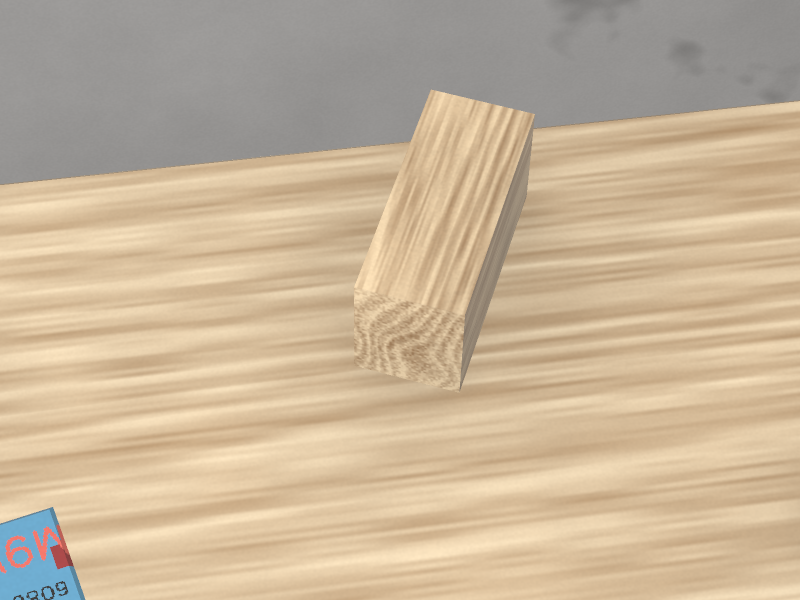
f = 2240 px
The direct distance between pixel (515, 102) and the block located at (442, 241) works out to fourteen centimetres.
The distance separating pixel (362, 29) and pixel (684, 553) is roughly seventeen centimetres.
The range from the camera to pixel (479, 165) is forty-eight centimetres.
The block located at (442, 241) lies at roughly forty-seven centimetres from the camera.
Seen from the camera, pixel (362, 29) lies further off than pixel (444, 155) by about eight centimetres.
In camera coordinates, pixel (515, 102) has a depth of sixty centimetres.
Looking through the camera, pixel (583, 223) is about fifty-one centimetres away.
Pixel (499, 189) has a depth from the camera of forty-eight centimetres.
